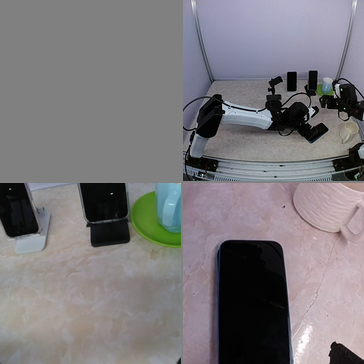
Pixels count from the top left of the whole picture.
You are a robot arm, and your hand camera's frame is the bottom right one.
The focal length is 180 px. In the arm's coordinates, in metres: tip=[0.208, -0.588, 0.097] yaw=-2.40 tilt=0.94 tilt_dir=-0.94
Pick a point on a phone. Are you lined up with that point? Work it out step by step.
Phone: at (252, 308)
Spot straight below the gripper: (240, 356)
Offset right in the image ≈ 0.013 m
Offset up in the image ≈ 0.048 m
Image right, in the arm's axes = (cos(yaw), sin(yaw)) = (cos(-2.40), sin(-2.40)) = (-0.737, -0.675)
Image up, in the arm's axes = (-sin(yaw), cos(yaw)) = (0.675, -0.737)
Move = offset right * image right + offset up * image up = 0.013 * (-0.737, -0.675) + 0.048 * (0.675, -0.737) = (0.023, -0.044) m
Target = tip + move = (0.208, -0.588) + (0.023, -0.044) = (0.231, -0.632) m
Distance to move = sqrt(0.023^2 + (-0.044)^2) = 0.050 m
Lined up (within 0.02 m)? 0.050 >= 0.02, so no
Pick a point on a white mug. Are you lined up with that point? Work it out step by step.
White mug: at (332, 191)
Spot straight below the gripper: (240, 356)
Offset right in the image ≈ 0.107 m
Offset up in the image ≈ 0.173 m
Image right, in the arm's axes = (cos(yaw), sin(yaw)) = (cos(-2.40), sin(-2.40)) = (-0.737, -0.675)
Image up, in the arm's axes = (-sin(yaw), cos(yaw)) = (0.675, -0.737)
Move = offset right * image right + offset up * image up = 0.107 * (-0.737, -0.675) + 0.173 * (0.675, -0.737) = (0.038, -0.200) m
Target = tip + move = (0.208, -0.588) + (0.038, -0.200) = (0.246, -0.788) m
Distance to move = sqrt(0.038^2 + (-0.200)^2) = 0.204 m
Lined up (within 0.02 m)? 0.204 >= 0.02, so no
